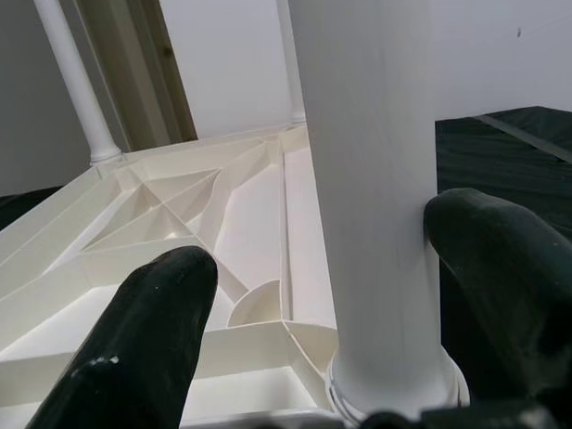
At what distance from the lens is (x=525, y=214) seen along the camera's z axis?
0.07m

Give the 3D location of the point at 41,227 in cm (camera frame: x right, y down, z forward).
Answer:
(-23.9, 1.3, 36.5)

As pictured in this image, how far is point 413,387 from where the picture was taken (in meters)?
0.11

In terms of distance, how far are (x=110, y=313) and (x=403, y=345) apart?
0.08 metres

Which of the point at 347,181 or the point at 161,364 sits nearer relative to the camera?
the point at 161,364

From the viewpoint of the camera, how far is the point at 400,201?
0.09 meters

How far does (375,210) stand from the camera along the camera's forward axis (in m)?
0.10

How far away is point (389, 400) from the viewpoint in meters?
0.11

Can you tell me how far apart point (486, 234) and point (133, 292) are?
2.72 inches

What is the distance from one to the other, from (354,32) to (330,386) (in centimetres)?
10.4

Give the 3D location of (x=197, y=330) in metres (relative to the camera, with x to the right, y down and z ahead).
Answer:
(-0.020, 0.026, 0.084)

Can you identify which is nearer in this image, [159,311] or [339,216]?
[159,311]

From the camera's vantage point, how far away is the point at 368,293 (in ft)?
0.35

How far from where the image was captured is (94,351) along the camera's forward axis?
60mm

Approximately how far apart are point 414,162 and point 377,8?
3.6 centimetres

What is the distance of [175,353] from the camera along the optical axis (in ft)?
0.23

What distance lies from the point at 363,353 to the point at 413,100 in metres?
0.07

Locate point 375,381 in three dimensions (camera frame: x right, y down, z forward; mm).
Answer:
(27, 50, 113)

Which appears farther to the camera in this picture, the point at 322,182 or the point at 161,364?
the point at 322,182

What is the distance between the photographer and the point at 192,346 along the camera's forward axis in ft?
0.26
